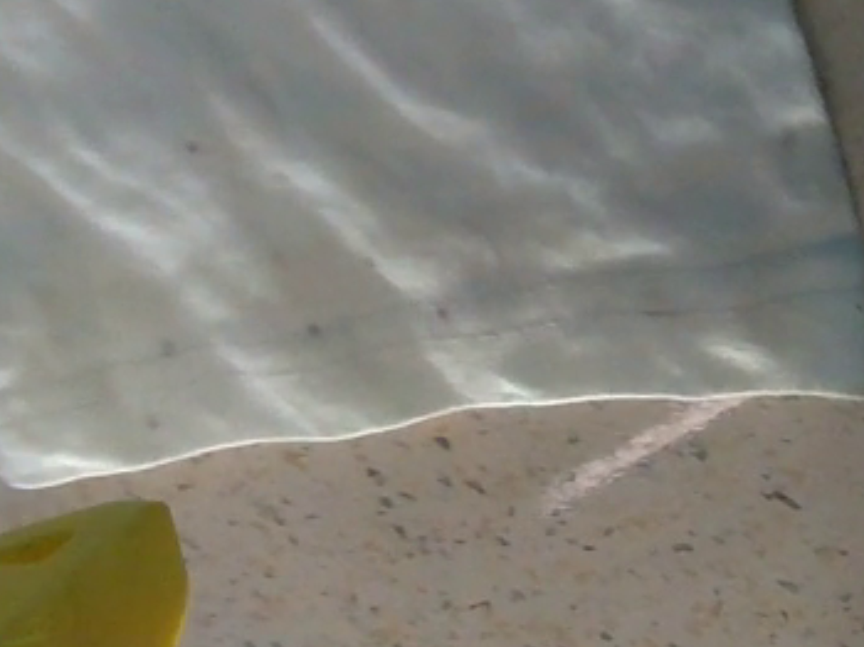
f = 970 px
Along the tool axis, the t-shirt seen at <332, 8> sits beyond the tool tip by 7.5 cm.
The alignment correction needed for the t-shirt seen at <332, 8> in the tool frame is 3.9 cm to the left and 3.2 cm up.
